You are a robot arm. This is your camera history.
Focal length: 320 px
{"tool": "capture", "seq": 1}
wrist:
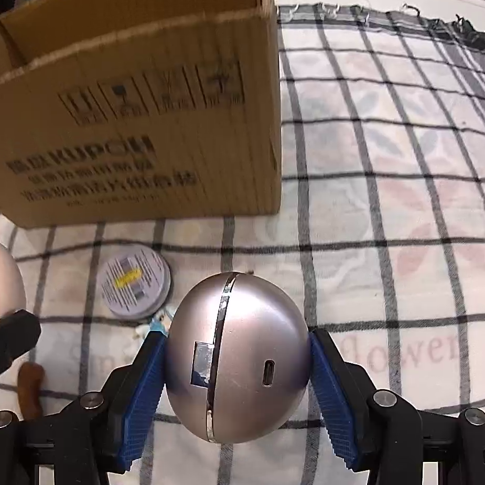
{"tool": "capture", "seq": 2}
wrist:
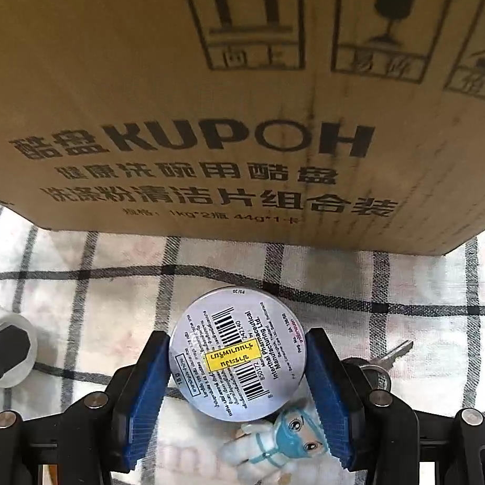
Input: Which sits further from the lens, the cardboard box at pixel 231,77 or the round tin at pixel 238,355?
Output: round tin
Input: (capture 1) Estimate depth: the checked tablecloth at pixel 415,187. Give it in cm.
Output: 22.0
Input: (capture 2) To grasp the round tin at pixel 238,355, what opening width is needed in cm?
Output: 4.6
